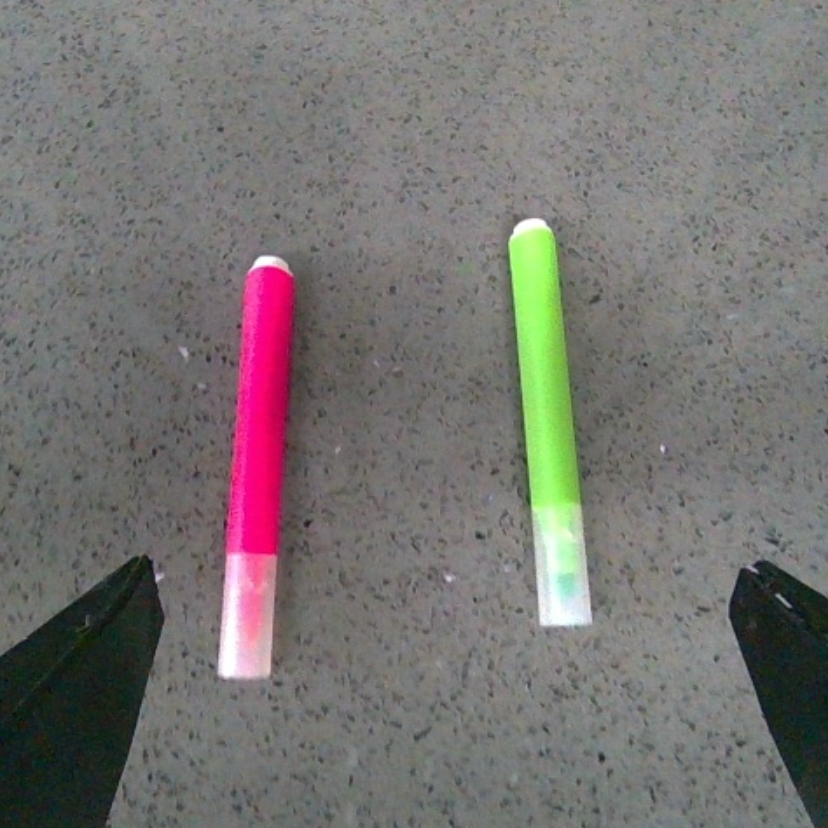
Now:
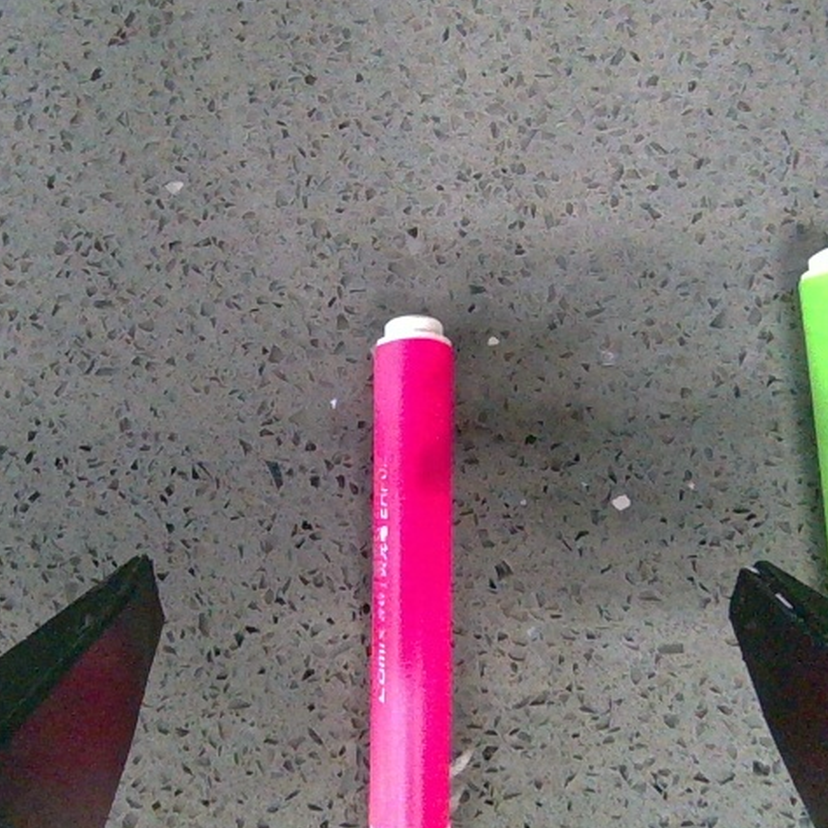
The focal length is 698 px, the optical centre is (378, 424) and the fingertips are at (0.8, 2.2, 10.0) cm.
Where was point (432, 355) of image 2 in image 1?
[277, 277]
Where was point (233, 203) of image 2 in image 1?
[168, 198]
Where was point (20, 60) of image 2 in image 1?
[43, 115]
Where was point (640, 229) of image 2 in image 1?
[417, 216]
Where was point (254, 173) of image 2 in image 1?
[182, 181]
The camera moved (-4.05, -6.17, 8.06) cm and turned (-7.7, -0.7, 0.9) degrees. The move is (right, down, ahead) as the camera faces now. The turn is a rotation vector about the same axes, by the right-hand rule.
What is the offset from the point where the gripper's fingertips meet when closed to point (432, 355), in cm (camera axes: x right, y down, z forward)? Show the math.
Same point in image 1: (277, 277)
Lens distortion: small
With the camera's turn undone = (277, 277) rotated by (7.7, 0.7, -0.9) degrees = (279, 178)
Shift in y = 178 − 355 = -177 px
Pixels from centre = 178 − 424 = -246 px
Depth = (focal length × move down − pixels from centre × move ahead) ÷ shift = (698 × (-6.17) − (-246) × 8.06) ÷ (-177) = (-4306.66 − (-1982.76)) ÷ (-177) = -2323.9 ÷ (-177) = 13.1 cm
Right of the camera = (x − centre x) × depth ÷ focal length = (432 − 378) × 13.1 ÷ 698 = 1.0 cm
Down from the camera = (y − centre y) × depth ÷ focal length = (355 − 424) × 13.1 ÷ 698 = -1.3 cm
From the fingertips = (right, down, depth) − fingertips = (1.0, -1.3, 13.1) − (0.8, 2.2, 10.0) = (0.2, -3.5, 3.1) cm
Would closing now pinch that exact spot? no
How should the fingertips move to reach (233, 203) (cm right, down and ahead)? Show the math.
Same point in image 1: (168, 198)
Lens distortion: small
With the camera's turn undone = (168, 198) rotated by (7.7, 0.7, -0.9) degrees = (162, 94)
Shift in y = 94 − 203 = -109 px
Pixels from centre = 94 − 424 = -330 px
Depth = (focal length × move down − pixels from centre × move ahead) ÷ shift = (698 × (-6.17) − (-330) × 8.06) ÷ (-109) = (-4306.66 − (-2659.8)) ÷ (-109) = -1646.86 ÷ (-109) = 15.1 cm
Right of the camera = (x − centre x) × depth ÷ focal length = (233 − 378) × 15.1 ÷ 698 = -3.1 cm
Down from the camera = (y − centre y) × depth ÷ focal length = (203 − 424) × 15.1 ÷ 698 = -4.8 cm
From the fingertips = (right, down, depth) − fingertips = (-3.1, -4.8, 15.1) − (0.8, 2.2, 10.0) = (-3.9, -7.0, 5.1) cm
Would closing now pinch that exact spot? no
